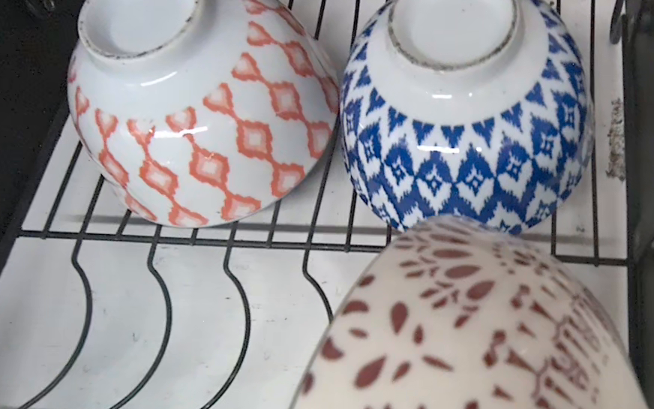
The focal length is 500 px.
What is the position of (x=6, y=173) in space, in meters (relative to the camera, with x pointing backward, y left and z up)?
(-0.277, 0.133, 0.009)

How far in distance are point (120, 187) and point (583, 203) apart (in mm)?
205

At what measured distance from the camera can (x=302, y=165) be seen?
0.797 feet

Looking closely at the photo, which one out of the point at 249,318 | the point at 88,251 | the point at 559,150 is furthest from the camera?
the point at 88,251

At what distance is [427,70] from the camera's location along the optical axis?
0.18 metres

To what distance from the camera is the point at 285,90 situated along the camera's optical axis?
23.5cm

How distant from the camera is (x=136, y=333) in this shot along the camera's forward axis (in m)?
0.25

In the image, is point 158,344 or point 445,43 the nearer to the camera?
point 445,43

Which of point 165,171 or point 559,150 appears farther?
point 165,171

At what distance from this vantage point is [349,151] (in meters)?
0.23

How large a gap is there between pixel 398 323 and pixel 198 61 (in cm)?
17.0

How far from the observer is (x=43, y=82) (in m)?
0.29

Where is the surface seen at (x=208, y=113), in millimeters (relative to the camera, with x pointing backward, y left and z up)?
(-225, 41, 31)

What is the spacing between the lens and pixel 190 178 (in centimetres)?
23.3

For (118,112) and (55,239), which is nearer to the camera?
(118,112)

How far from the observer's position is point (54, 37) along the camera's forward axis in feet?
0.99

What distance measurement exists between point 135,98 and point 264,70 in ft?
0.16

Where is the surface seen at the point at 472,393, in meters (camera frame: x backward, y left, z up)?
(-0.071, -0.021, -0.026)

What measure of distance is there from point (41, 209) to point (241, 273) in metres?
0.11

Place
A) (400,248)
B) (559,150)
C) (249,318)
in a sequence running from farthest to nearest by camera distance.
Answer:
(249,318)
(559,150)
(400,248)

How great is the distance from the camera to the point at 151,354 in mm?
243

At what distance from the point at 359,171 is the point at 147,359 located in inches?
4.70

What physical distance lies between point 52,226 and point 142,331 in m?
0.08
